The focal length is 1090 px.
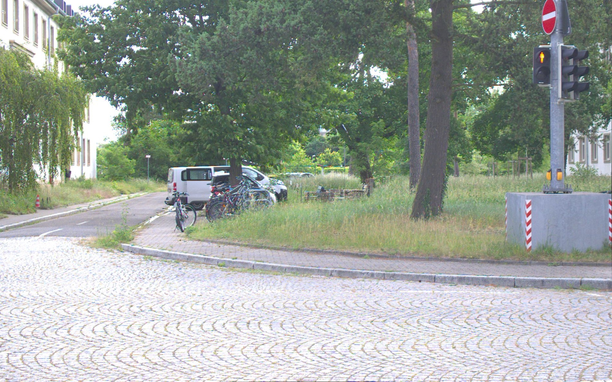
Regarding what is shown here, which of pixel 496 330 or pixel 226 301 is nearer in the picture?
pixel 496 330

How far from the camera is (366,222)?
977 inches

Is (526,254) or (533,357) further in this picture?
(526,254)

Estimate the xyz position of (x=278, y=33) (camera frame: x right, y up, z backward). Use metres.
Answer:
(-0.47, 2.86, -20.47)

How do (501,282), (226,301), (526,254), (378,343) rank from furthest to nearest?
1. (526,254)
2. (501,282)
3. (226,301)
4. (378,343)

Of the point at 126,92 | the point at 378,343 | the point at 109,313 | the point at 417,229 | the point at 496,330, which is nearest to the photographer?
the point at 378,343

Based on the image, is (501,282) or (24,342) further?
(501,282)

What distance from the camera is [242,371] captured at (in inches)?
331

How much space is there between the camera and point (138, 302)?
12621mm

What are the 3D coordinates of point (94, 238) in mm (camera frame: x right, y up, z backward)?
(-5049, -1224, -26357)

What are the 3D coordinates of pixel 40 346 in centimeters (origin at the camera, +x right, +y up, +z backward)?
(-229, -138, -951)

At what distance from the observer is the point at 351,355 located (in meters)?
9.07

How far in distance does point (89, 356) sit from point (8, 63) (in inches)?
1550

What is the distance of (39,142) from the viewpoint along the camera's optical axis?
4764 cm

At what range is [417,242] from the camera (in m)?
19.5

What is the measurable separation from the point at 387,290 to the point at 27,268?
6.56 metres

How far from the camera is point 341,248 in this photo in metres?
19.4

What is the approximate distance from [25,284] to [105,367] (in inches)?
277

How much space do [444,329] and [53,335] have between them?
365 cm

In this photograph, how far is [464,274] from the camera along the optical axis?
16.2 metres

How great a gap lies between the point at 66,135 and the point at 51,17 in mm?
20871

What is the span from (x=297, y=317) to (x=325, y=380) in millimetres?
3221

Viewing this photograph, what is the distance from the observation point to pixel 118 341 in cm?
982
